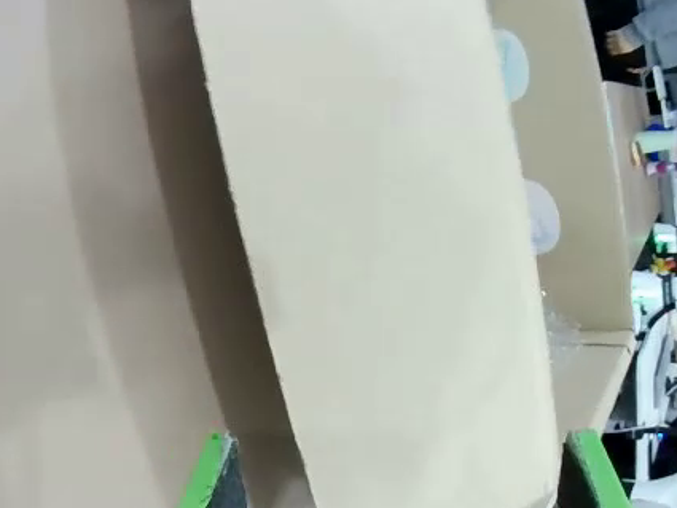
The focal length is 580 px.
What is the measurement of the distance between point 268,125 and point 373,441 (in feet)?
0.399

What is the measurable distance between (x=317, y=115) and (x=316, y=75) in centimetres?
1.5

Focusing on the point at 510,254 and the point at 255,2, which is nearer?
the point at 255,2

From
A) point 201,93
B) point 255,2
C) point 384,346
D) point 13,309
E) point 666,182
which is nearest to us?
point 13,309

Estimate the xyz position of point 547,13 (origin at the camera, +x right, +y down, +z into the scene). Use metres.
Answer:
(0.176, -0.210, 0.447)

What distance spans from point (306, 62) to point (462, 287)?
107 millimetres

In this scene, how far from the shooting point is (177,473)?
20.5 cm

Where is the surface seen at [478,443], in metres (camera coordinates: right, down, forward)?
(0.060, 0.081, 0.234)

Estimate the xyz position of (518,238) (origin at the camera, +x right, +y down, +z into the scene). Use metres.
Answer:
(0.078, -0.007, 0.243)

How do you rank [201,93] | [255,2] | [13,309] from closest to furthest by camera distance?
[13,309]
[255,2]
[201,93]

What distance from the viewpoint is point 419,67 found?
219 millimetres

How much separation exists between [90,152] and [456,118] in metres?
0.141

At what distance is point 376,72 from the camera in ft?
0.687

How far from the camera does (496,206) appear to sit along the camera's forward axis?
23.7cm

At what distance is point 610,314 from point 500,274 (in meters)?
0.301

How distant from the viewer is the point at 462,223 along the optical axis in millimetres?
229

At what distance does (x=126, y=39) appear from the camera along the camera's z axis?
20.4cm

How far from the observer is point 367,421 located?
0.209m

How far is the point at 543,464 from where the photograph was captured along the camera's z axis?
0.830 feet

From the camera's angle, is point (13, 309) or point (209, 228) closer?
point (13, 309)

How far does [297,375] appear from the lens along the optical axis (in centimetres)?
19.6

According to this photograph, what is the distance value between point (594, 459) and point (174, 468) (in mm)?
154

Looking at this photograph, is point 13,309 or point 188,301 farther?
point 188,301
